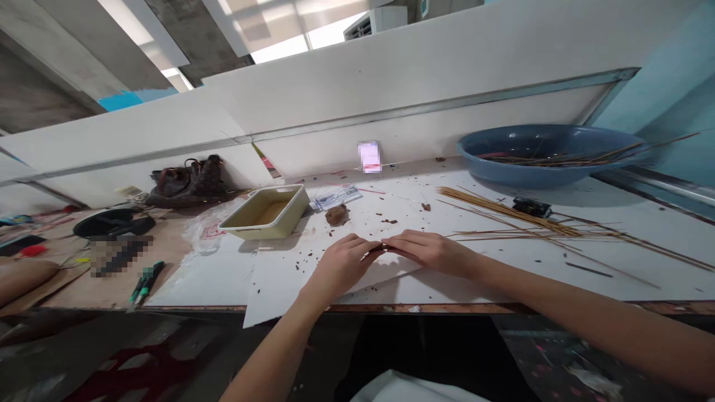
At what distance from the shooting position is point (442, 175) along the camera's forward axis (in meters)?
0.658

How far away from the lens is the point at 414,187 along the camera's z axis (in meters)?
0.615

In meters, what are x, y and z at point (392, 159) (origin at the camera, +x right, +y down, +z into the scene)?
(0.180, -0.255, 0.798)

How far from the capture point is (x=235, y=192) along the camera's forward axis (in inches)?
36.87

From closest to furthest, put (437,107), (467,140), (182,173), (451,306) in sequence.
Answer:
(451,306) → (437,107) → (467,140) → (182,173)

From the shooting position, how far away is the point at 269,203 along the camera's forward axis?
647 mm

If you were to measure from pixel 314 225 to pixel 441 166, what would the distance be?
59.5cm

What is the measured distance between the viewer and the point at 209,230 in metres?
0.627

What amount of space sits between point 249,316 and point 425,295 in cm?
33.8

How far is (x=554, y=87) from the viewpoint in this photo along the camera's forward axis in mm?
493

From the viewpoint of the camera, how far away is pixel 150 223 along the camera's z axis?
2.709ft

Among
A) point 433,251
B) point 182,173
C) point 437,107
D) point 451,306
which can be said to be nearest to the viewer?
point 433,251

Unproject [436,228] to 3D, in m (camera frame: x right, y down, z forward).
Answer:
(0.210, 0.095, 0.438)

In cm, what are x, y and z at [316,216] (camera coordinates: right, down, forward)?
(-12.2, 7.1, 57.3)

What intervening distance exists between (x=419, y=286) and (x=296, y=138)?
0.706 meters

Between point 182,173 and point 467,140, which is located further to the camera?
point 182,173

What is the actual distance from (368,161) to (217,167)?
2.338ft

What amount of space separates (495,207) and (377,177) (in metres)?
0.415

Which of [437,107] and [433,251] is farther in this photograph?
[437,107]

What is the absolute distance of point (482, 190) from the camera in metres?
0.544

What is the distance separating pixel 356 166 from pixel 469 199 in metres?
0.487

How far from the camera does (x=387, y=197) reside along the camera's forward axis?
0.584m

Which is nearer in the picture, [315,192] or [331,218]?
[331,218]
